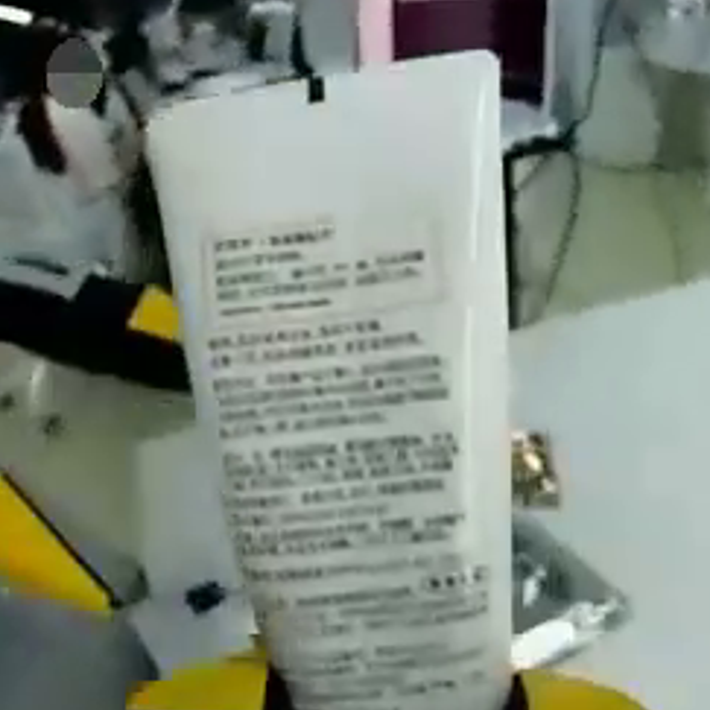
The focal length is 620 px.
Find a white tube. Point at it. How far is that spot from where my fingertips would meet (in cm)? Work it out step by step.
Where the fingertips would meet: pixel (449, 635), depth ≈ 12.8 cm
White tube: pixel (337, 220), depth ≈ 8.6 cm
Forward = object depth - fingertip depth = 8.6 - 12.8 = -4.2 cm
Right of the fingertips ≈ -2.0 cm
Down from the fingertips ≈ -7.9 cm
Straight-line distance = √(forward² + right² + down²) = √((-4.2)² + (-2.0)² + (-7.9)²) = 9.2 cm
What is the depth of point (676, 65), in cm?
273.0
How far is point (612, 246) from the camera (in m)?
2.533
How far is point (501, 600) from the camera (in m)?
0.094
